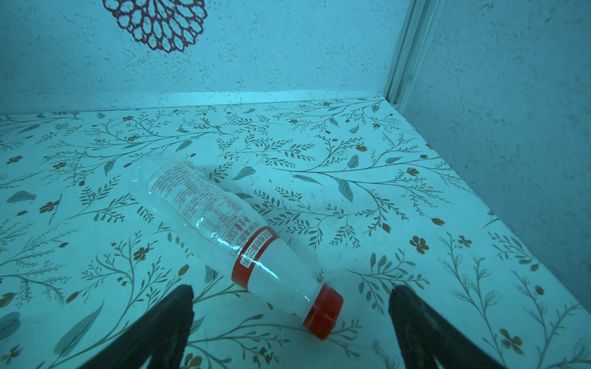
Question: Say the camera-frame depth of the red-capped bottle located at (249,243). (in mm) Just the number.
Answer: 151

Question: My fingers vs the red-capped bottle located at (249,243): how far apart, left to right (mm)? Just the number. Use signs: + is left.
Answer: 33

